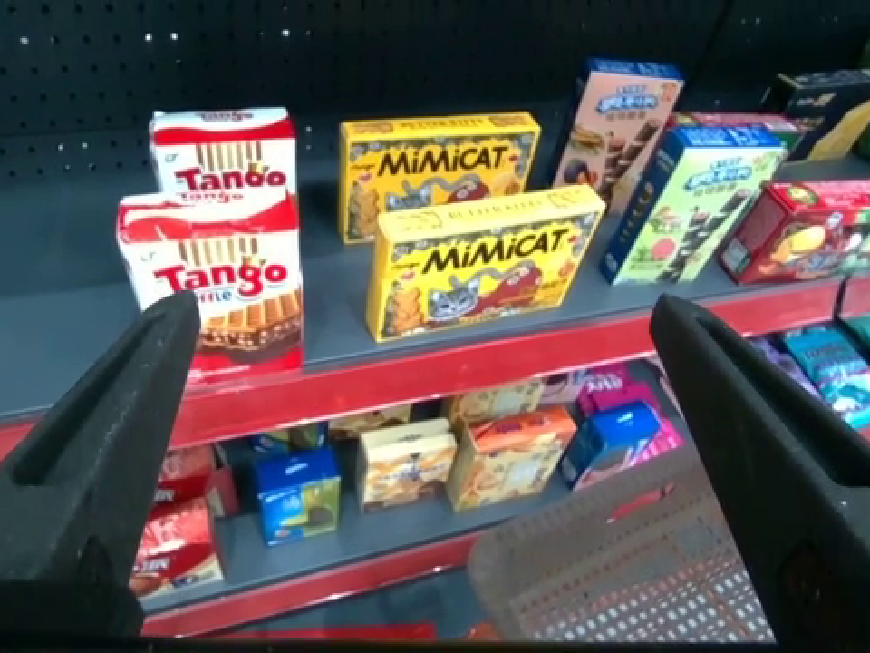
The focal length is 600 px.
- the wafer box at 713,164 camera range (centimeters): 45.8
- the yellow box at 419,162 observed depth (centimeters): 52.1
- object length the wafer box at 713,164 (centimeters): 15.4
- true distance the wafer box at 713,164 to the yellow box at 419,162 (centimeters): 23.3
